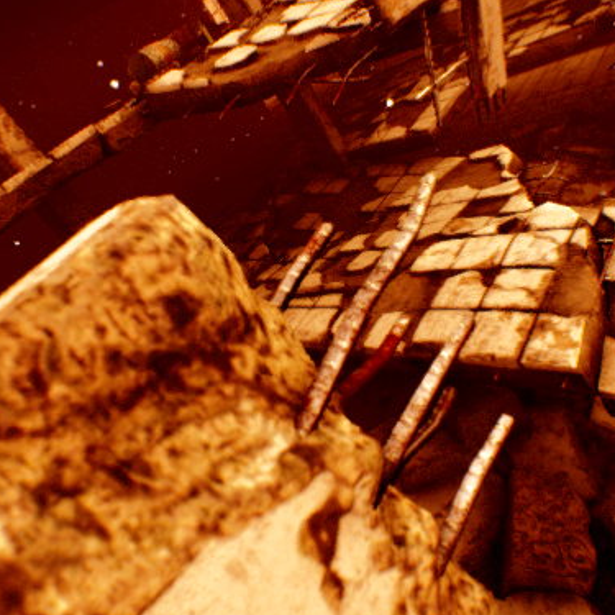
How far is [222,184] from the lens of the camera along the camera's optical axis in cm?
1422

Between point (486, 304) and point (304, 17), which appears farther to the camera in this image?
point (304, 17)

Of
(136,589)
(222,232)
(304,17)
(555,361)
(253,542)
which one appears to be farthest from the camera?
(222,232)

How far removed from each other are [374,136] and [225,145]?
29.1ft

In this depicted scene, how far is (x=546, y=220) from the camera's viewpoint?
522 cm

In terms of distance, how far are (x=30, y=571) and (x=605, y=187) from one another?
1045 centimetres

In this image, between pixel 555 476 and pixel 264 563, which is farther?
pixel 555 476

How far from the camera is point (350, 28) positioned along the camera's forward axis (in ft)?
15.8

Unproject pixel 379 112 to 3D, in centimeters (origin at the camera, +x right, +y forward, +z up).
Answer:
(164, 1152, 450)

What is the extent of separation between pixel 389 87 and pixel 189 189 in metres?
7.08

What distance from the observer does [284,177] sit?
1137 centimetres

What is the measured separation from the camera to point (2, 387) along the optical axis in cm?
38

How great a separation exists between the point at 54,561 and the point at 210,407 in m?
0.16

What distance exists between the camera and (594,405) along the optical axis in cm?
616

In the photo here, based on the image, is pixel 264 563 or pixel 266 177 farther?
pixel 266 177

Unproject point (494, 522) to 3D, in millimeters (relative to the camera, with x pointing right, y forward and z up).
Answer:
(1848, 5550, -2076)

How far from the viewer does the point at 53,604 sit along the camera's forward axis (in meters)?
0.35

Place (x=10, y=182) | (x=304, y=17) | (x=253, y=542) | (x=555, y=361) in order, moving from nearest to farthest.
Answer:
(x=253, y=542)
(x=555, y=361)
(x=10, y=182)
(x=304, y=17)

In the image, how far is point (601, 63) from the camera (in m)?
14.0

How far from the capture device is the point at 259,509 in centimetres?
45

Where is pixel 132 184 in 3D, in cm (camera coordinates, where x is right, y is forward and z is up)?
(-531, 1541, 379)

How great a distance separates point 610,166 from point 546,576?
7.34m

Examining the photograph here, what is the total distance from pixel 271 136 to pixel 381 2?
12172 mm
